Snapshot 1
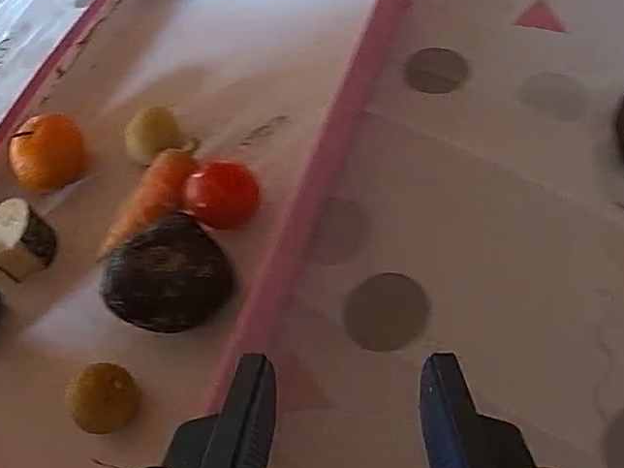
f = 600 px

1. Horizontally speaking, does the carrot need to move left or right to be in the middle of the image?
right
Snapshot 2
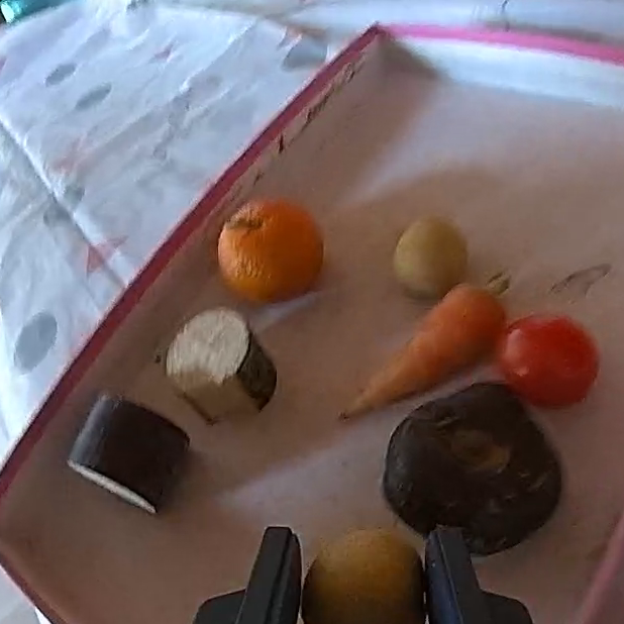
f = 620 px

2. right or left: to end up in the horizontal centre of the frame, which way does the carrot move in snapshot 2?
left
